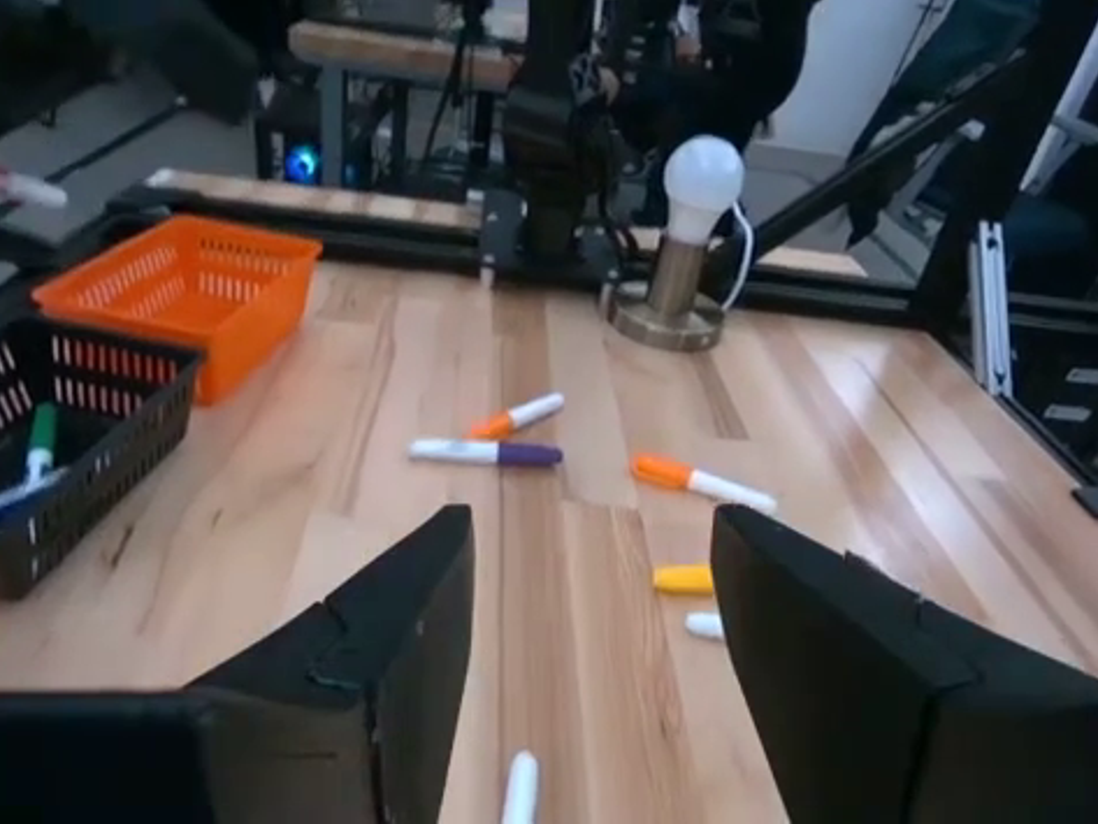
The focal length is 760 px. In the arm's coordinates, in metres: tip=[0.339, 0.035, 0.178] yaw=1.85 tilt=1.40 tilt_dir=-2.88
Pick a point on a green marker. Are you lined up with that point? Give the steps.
Green marker: at (45, 418)
Where the gripper would land if lowered vertically: below the image
Gap right in the image ~ -0.262 m
Gap up in the image ~ 0.259 m
Image right, in the arm's axes = (cos(yaw), sin(yaw)) = (cos(1.85), sin(1.85)) = (-0.276, 0.961)
Image up, in the arm's axes = (-sin(yaw), cos(yaw)) = (-0.961, -0.276)
Move = gap right * image right + gap up * image up = -0.262 * (-0.276, 0.961) + 0.259 * (-0.961, -0.276) = (-0.177, -0.323) m
Target = tip + move = (0.339, 0.035) + (-0.177, -0.323) = (0.162, -0.288) m
Length of the move = sqrt((-0.177)**2 + (-0.323)**2) = 0.368 m
Lined up (within 0.02 m)? 0.368 >= 0.02, so no
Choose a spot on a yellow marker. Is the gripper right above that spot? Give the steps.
Yellow marker: at (678, 579)
Where the gripper would land if lowered vertically: below the image
Gap right in the image ~ 0.076 m
Gap up in the image ~ 0.196 m
Image right, in the arm's axes = (cos(yaw), sin(yaw)) = (cos(1.85), sin(1.85)) = (-0.276, 0.961)
Image up, in the arm's axes = (-sin(yaw), cos(yaw)) = (-0.961, -0.276)
Move = gap right * image right + gap up * image up = 0.076 * (-0.276, 0.961) + 0.196 * (-0.961, -0.276) = (-0.209, 0.019) m
Target = tip + move = (0.339, 0.035) + (-0.209, 0.019) = (0.130, 0.054) m
Length of the move = sqrt((-0.209)**2 + 0.019**2) = 0.210 m
Lined up (within 0.02 m)? 0.210 >= 0.02, so no
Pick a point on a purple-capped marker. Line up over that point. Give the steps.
Purple-capped marker: at (504, 453)
Where the gripper would land if lowered vertically: below the image
Gap right in the image ~ -0.013 m
Gap up in the image ~ 0.280 m
Image right, in the arm's axes = (cos(yaw), sin(yaw)) = (cos(1.85), sin(1.85)) = (-0.276, 0.961)
Image up, in the arm's axes = (-sin(yaw), cos(yaw)) = (-0.961, -0.276)
Move = gap right * image right + gap up * image up = -0.013 * (-0.276, 0.961) + 0.280 * (-0.961, -0.276) = (-0.265, -0.090) m
Target = tip + move = (0.339, 0.035) + (-0.265, -0.090) = (0.074, -0.055) m
Length of the move = sqrt((-0.265)**2 + (-0.090)**2) = 0.280 m
Lined up before the move (within 0.02 m)? 0.280 >= 0.02, so no
